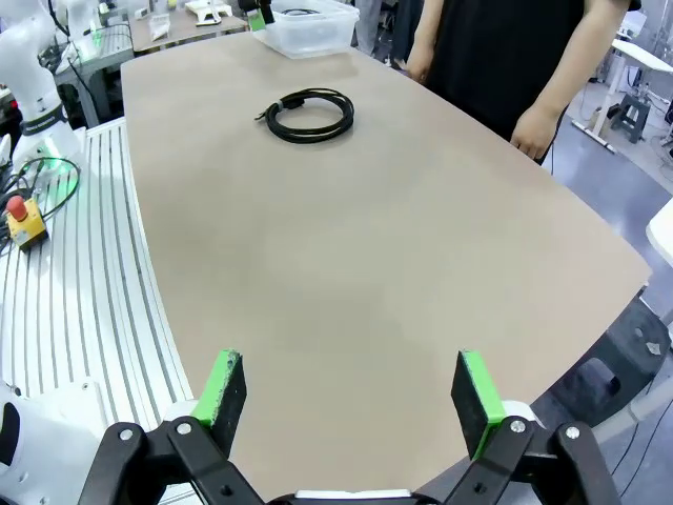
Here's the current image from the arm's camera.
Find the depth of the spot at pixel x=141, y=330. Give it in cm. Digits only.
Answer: 50.0
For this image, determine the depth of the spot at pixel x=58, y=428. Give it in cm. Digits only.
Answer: 35.4
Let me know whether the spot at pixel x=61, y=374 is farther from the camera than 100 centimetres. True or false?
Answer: false
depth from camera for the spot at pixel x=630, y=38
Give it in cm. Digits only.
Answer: 232.3
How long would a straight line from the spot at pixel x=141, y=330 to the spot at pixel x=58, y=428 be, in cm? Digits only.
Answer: 19.5
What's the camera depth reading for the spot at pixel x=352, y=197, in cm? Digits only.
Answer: 48.5
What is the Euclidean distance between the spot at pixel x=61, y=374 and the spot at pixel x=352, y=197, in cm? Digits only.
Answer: 50.1
